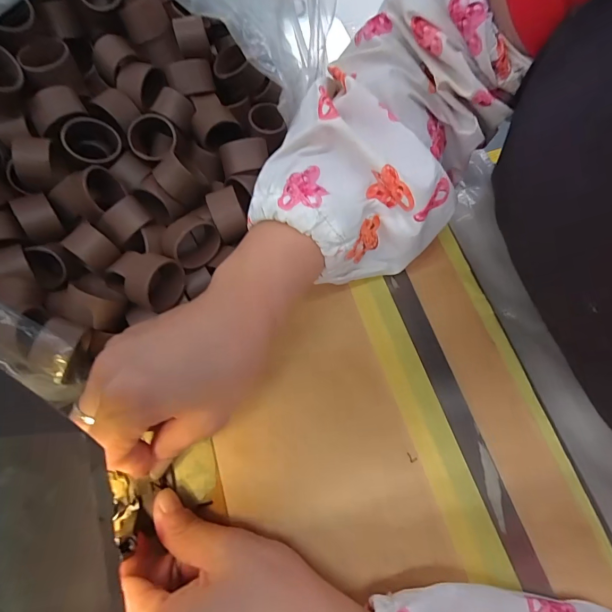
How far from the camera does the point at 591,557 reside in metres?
0.20

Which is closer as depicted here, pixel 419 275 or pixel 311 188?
pixel 311 188

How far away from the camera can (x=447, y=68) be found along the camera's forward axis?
189 millimetres

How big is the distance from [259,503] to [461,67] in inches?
10.12

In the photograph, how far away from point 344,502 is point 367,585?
4.0cm

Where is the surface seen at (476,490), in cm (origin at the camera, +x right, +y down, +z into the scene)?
(9.6, 10.4, 20.7)

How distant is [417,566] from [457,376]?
10.7 cm

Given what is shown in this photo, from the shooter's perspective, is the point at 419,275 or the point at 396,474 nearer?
the point at 396,474

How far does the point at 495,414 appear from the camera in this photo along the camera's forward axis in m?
0.22

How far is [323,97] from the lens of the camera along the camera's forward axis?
7.47 inches

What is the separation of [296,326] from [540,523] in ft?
0.57

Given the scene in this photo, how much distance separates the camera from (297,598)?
15.3 cm

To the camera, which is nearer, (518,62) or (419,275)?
(518,62)

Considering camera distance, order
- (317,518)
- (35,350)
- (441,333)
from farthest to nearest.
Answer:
(441,333), (317,518), (35,350)

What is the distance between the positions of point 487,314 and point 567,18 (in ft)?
0.51

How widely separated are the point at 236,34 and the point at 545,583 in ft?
1.14

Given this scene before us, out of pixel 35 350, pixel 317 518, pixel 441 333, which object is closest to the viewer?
pixel 35 350

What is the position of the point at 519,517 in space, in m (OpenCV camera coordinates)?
(0.117, 0.116, 0.201)

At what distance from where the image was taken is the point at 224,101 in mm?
245

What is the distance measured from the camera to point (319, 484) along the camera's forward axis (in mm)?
208

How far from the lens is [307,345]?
0.23m

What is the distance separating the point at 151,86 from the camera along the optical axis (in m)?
0.23

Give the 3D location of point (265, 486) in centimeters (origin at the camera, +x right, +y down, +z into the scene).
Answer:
(-2.3, 10.3, 20.9)
